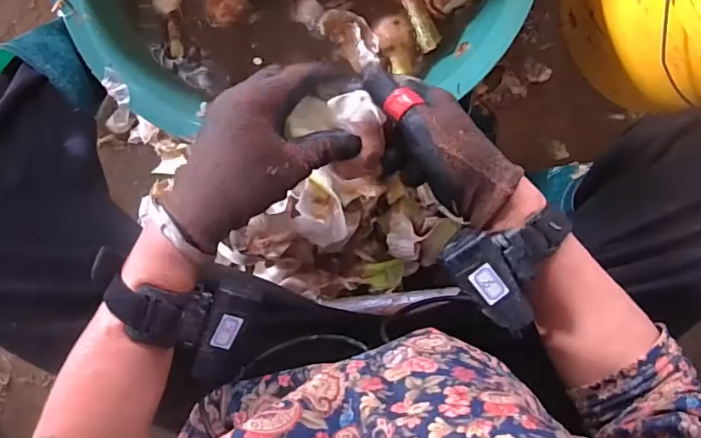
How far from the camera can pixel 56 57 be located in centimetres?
46.5

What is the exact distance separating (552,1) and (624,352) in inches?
20.18

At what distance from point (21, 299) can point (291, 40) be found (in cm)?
39.1

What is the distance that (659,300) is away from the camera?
343 mm

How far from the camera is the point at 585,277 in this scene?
1.036 ft

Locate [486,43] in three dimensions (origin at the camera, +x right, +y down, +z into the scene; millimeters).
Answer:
(141, -181, 509)

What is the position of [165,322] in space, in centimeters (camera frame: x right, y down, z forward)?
(-11.1, 6.2, 29.7)

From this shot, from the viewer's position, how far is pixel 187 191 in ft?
0.978

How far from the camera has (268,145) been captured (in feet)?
1.006

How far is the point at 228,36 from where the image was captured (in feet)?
1.840

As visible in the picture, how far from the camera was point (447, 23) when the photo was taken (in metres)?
0.553

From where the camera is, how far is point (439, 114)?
327 millimetres

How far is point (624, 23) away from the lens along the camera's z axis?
0.472 meters

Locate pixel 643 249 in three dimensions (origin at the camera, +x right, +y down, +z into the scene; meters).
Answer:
(0.220, 0.022, 0.348)
